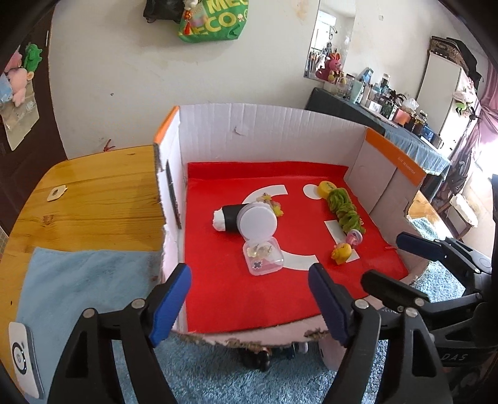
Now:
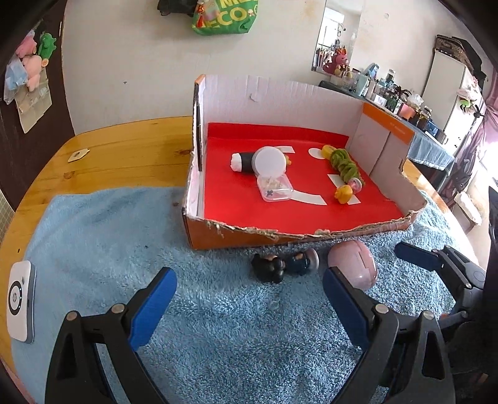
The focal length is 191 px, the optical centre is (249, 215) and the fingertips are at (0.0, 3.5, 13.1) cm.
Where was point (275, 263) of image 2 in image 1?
[261, 356]
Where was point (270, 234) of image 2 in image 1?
[253, 346]
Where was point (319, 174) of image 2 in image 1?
[315, 223]
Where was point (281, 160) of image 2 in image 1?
[270, 220]
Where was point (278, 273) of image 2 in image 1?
[264, 364]
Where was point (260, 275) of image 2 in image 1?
[246, 362]
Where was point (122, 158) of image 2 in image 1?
[98, 204]
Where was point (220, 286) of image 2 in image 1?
[207, 373]
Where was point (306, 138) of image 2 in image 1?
[301, 173]
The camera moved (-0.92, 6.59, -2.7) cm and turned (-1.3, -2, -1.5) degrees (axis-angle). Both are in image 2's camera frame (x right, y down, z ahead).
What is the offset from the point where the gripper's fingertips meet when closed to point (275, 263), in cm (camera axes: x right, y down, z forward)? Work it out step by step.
Match in image 1: (261, 356)
Lens distortion: too large to triangulate
Depth ≈ 14.1 cm
Right of the camera = (x - centre x) * depth / focal length = (275 - 249) * 14.1 / 191 = 1.9 cm
Down from the camera = (y - centre y) * depth / focal length = (263 - 215) * 14.1 / 191 = 3.5 cm
Offset = (right, down, depth) - fingertips = (1.9, 3.5, 14.1) - (0.0, 3.5, 13.1) = (1.9, 0.0, 1.0) cm
If I closed now, would that point be between the fingertips? maybe
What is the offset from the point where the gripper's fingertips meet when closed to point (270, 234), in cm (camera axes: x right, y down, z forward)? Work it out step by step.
Match in image 1: (253, 346)
Lens distortion: too large to triangulate
Depth ≈ 12.6 cm
Right of the camera = (x - centre x) * depth / focal length = (270 - 249) * 12.6 / 191 = 1.4 cm
Down from the camera = (y - centre y) * depth / focal length = (234 - 215) * 12.6 / 191 = 1.3 cm
Offset = (right, down, depth) - fingertips = (1.4, 1.3, 12.6) - (0.0, 3.5, 13.1) = (1.4, -2.2, -0.5) cm
If I closed now, would that point be between the fingertips? no
